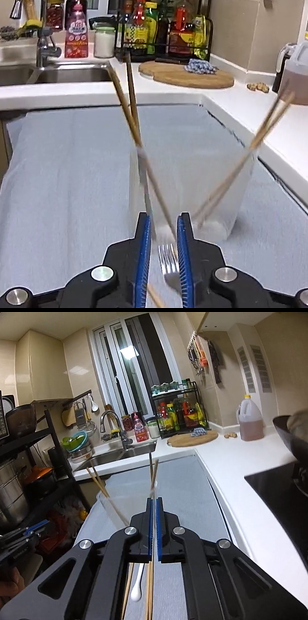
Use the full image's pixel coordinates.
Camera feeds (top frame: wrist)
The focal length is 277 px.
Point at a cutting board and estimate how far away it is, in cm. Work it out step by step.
Pixel: (187, 75)
Edges: (138, 70), (233, 82)
Span in the image = sqrt((233 - 138)^2 + (82 - 70)^2) = 96 px
Actual span ≈ 33.3 cm
Distance = focal length * actual span / span in the image = 277 * 33.3 / 96 = 96.1 cm
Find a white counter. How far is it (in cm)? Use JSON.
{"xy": [300, 151], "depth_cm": 53.0}
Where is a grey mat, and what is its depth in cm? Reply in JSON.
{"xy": [74, 174], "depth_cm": 46.8}
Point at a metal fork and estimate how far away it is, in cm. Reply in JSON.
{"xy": [169, 264], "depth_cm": 32.3}
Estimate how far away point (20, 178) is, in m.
0.44
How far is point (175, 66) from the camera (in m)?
1.03
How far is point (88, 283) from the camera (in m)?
0.07
